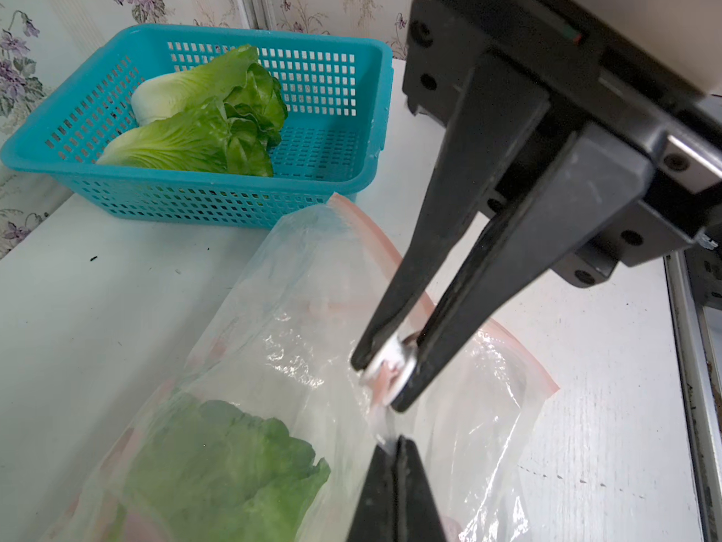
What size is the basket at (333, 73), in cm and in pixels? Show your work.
Actual span: about 36.2 cm
Opposite edges: (31, 114), (385, 137)
Span in pixels = sqrt((385 - 31)^2 + (137 - 114)^2) = 355 px
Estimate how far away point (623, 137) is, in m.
0.088
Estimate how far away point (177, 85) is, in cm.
43.6
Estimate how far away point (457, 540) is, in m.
0.276
